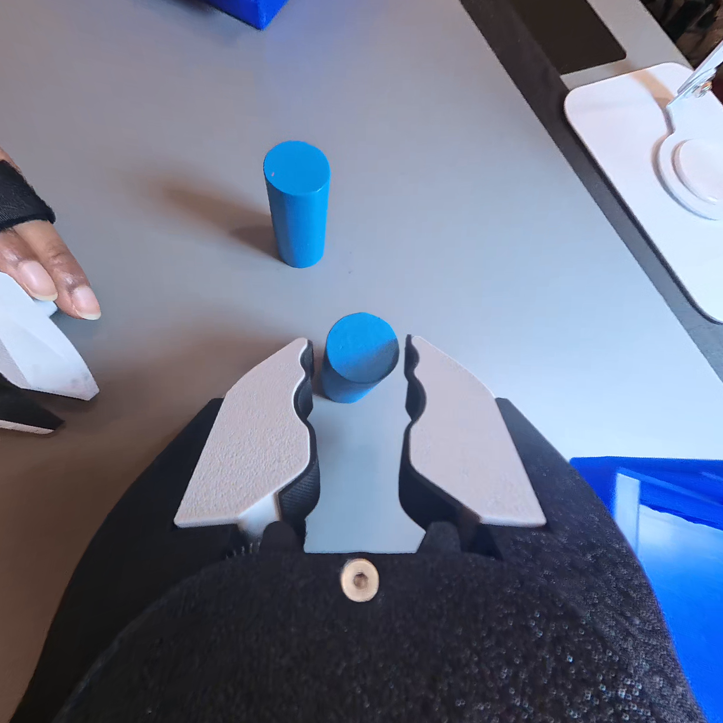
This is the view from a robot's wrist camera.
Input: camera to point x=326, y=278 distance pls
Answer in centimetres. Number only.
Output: 19.5
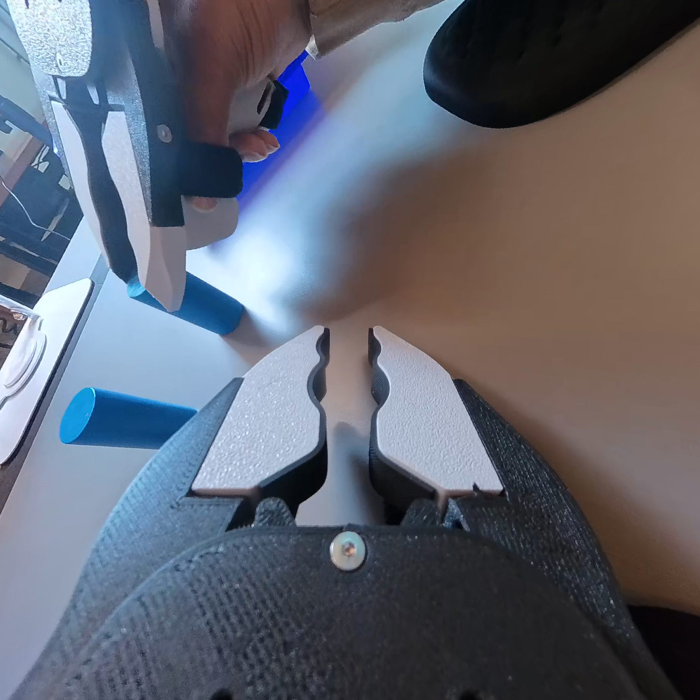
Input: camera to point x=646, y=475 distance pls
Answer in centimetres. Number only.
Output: 9.5
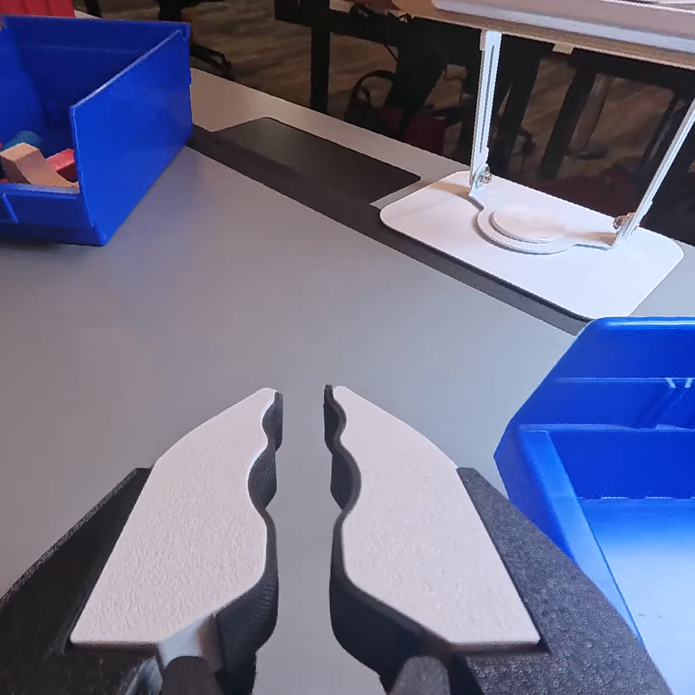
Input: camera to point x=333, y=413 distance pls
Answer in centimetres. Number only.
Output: 12.0
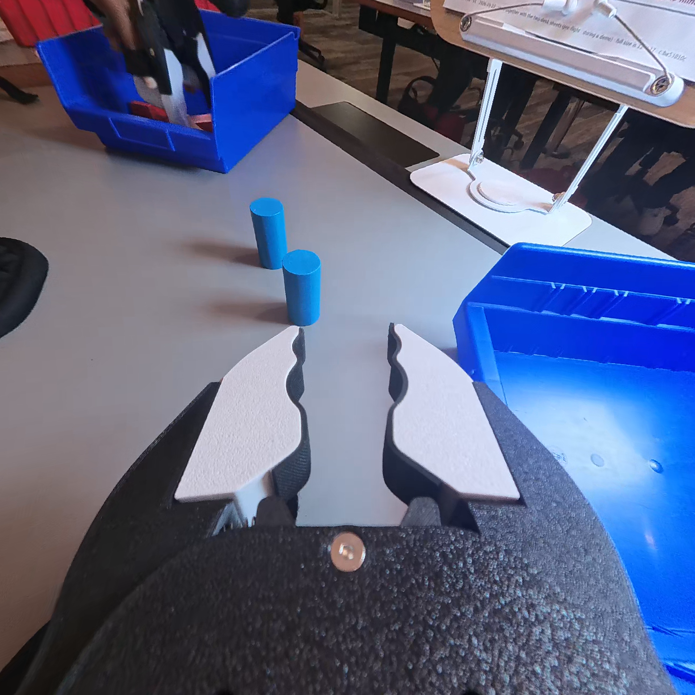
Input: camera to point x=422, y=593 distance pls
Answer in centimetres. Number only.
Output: 4.5
